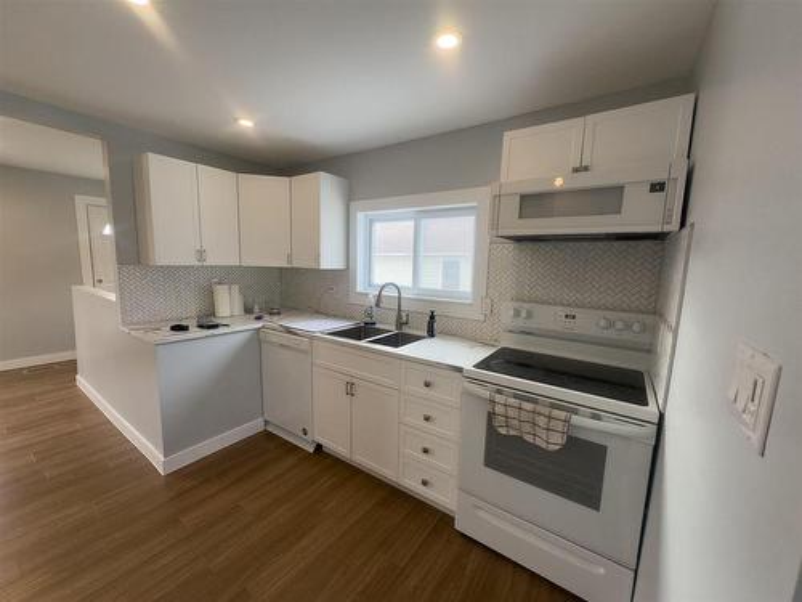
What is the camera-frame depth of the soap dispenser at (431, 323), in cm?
240.6
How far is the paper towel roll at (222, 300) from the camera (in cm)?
293.8
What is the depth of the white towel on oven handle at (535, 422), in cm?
142.6
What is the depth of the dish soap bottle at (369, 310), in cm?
271.1
